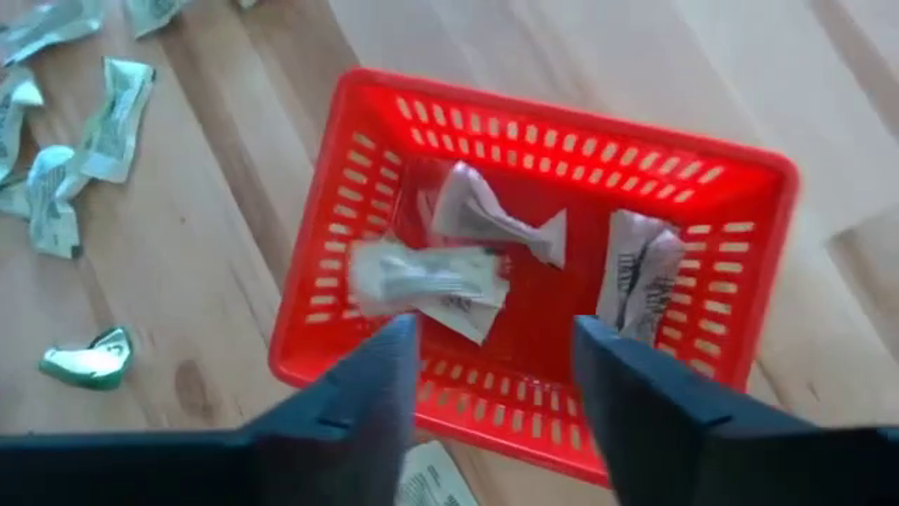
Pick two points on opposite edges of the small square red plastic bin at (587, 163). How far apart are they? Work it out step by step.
Physical size ≈ 11.3 cm
Edge pixels: (487, 447), (573, 111)
Apparent size = sqrt((573 - 487)^2 + (447 - 111)^2) = 347 px
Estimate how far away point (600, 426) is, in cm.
8.9
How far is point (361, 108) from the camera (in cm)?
16.8
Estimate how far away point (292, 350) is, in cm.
16.4
